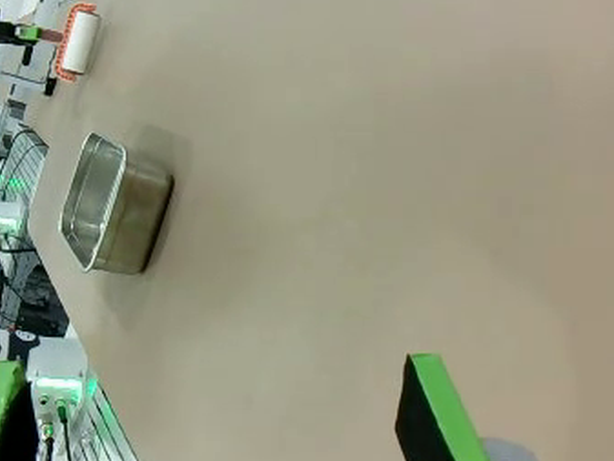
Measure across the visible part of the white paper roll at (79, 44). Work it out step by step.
Real size ~ 10.0 cm
Edge pixels: (72, 70), (88, 13)
Apparent size = sqrt((88 - 72)**2 + (70 - 13)**2) = 59 px
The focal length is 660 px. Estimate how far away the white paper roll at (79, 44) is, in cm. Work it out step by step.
Distance = focal length * real size / apparent size = 660 * 10.0 / 59 = 111.9 cm
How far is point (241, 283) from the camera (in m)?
0.47
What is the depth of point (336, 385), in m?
0.35
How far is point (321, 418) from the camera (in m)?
0.36
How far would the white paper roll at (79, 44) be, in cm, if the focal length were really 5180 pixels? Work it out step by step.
Distance = focal length * real size / apparent size = 5180 * 10.0 / 59 = 878.0 cm
